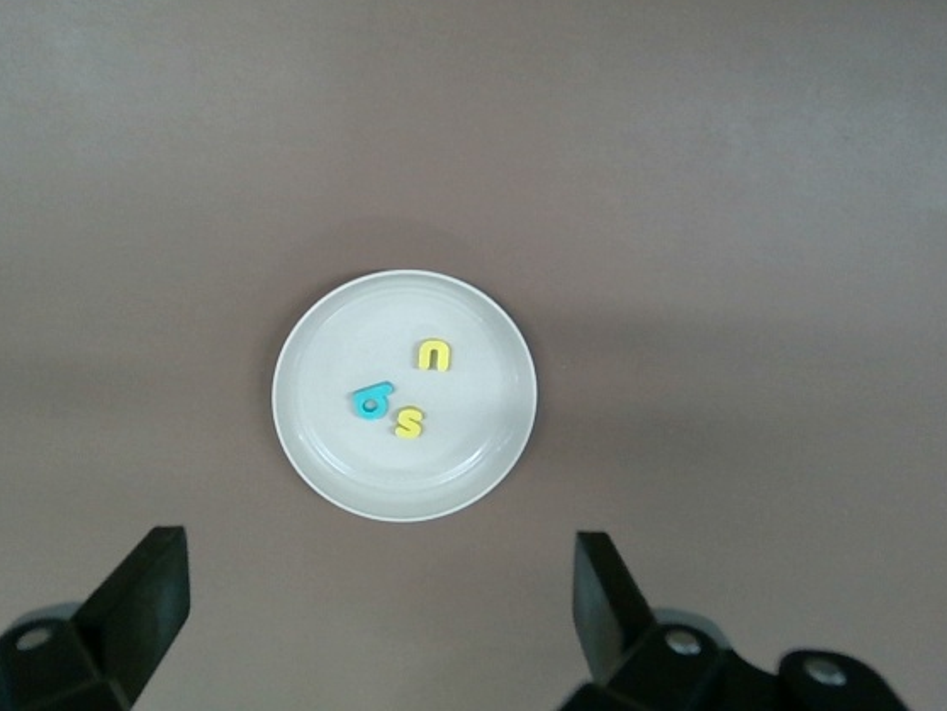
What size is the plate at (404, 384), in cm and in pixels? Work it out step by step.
Real span ≈ 19.7 cm
Edge pixels: (272, 395), (535, 395)
Apparent span = 535 - 272 = 263 px
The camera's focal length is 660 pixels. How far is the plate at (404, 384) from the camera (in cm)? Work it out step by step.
Distance from the camera = focal length · real span / apparent span = 660 · 19.7 / 263 = 49.4 cm
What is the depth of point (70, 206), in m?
0.472
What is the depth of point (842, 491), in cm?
55.6
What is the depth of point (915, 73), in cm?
49.2
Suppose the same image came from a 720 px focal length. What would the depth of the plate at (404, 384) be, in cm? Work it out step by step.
Distance from the camera = focal length · real span / apparent span = 720 · 19.7 / 263 = 53.9 cm
